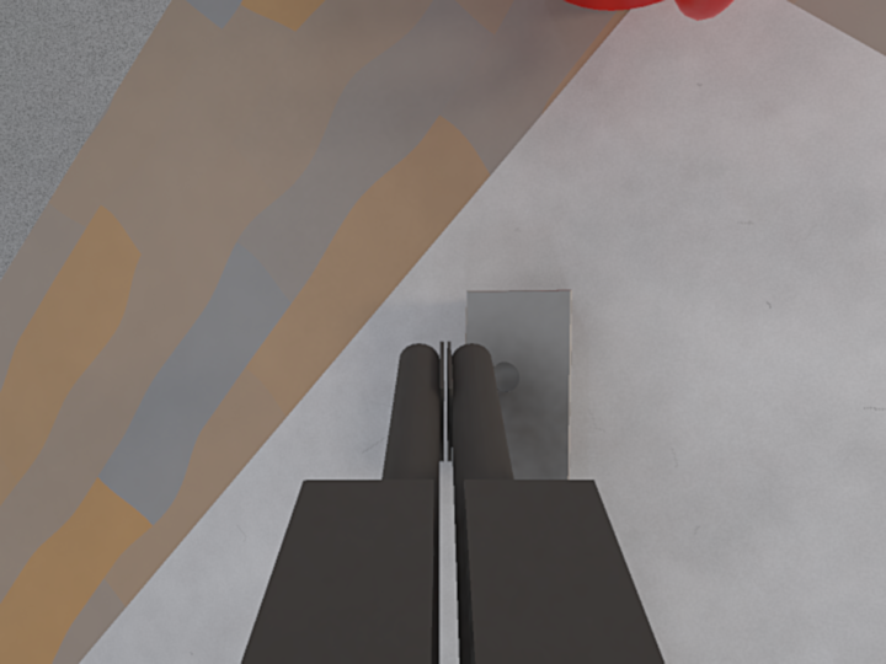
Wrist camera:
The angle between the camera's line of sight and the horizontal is 74°.
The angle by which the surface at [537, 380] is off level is 0°.
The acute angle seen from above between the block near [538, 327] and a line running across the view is 88°.
